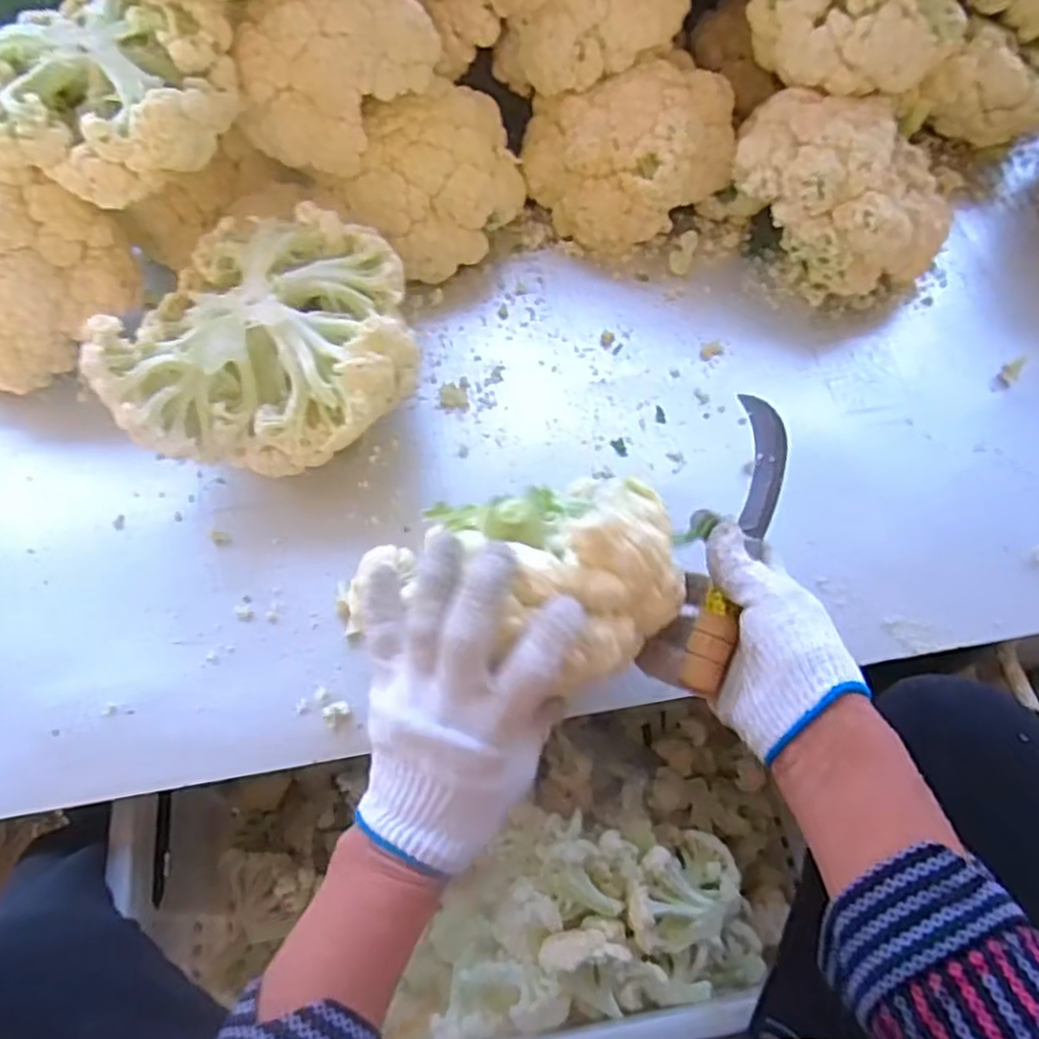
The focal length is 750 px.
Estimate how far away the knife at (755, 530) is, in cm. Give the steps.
Edge pixels: (768, 402), (707, 695)
Real size across the line of sight: about 17.7 cm
Size in the image = sqrt((768 - 707)^2 + (695 - 402)^2) = 299 px
Distance = focal length * real size / size in the image = 750 * 17.7 / 299 = 44.4 cm
